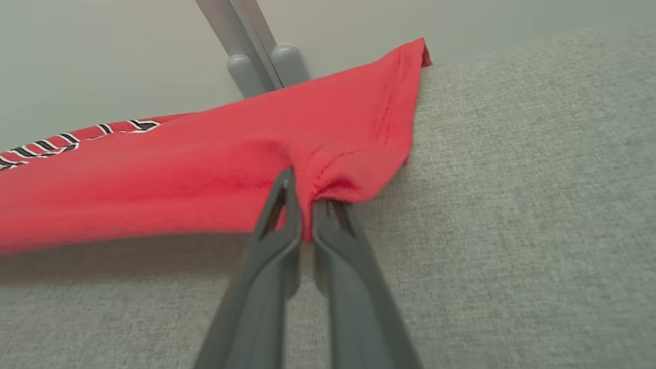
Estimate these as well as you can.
The spot at <566, 205> is at a depth of 6.3 inches.
The spot at <494, 287> is at a depth of 5.9 inches.
The spot at <610, 31> has a depth from the camera of 8.5 inches.
Ranking the spot at <322, 50> and the spot at <640, 22> by depth, the farther comes out as the spot at <322, 50>.
